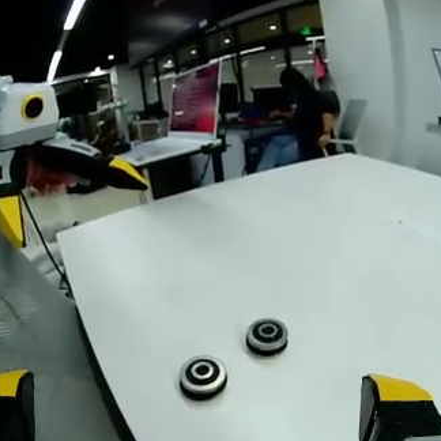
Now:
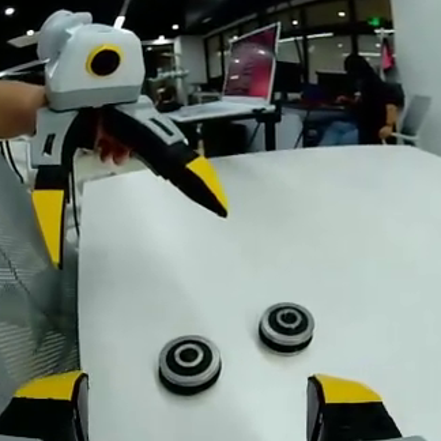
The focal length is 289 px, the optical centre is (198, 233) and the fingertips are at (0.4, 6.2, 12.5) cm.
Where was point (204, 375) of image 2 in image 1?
[216, 383]
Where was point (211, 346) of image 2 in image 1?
[217, 361]
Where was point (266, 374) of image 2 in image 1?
[260, 375]
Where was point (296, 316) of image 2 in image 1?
[273, 328]
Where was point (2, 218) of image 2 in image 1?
[8, 282]
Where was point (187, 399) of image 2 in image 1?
[206, 404]
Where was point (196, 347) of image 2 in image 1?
[206, 364]
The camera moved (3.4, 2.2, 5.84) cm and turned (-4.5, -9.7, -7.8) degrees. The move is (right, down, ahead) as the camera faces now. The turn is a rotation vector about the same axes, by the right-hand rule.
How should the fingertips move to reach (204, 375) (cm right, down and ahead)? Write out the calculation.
In image 1: (216, 383)
Lens distortion: large, but it mostly cancels out here
With the camera's turn undone = (216, 383) rotated by (4.5, 9.7, 7.8) degrees = (245, 362)
Disparity in x = 245 - 204 = 41 px
Pixels from centre = 245 - 198 = 47 px
Depth = (focal length * move right - pixels from centre * move ahead) / disparity = (289 * 3.4 - 47 * 5.84) / 41 = (982.6 - 274.48) / 41 = 708.12 / 41 = 17.3 cm
Right of the camera ≈ 0.4 cm
Down from the camera ≈ 9.3 cm
Offset = (right, down, depth) - fingertips = (0.4, 9.3, 17.3) - (0.4, 6.2, 12.5) = (0.0, 3.1, 4.8) cm
Would closing now pinch that exact spot? no
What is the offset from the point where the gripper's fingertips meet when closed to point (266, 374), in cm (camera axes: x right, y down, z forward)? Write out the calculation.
In image 1: (260, 375)
Lens distortion: large, but it mostly cancels out here
With the camera's turn undone = (260, 375) rotated by (4.5, 9.7, 7.8) degrees = (291, 364)
Disparity in x = 291 - 266 = 25 px
Pixels from centre = 291 - 198 = 93 px
Depth = (focal length * move right - pixels from centre * move ahead) / disparity = (289 * 3.4 - 93 * 5.84) / 25 = (982.6 - 543.12) / 25 = 439.48 / 25 = 17.6 cm
Right of the camera ≈ 4.6 cm
Down from the camera ≈ 9.6 cm
Offset = (right, down, depth) - fingertips = (4.6, 9.6, 17.6) - (0.4, 6.2, 12.5) = (4.2, 3.4, 5.1) cm
Would closing now pinch that exact spot? no
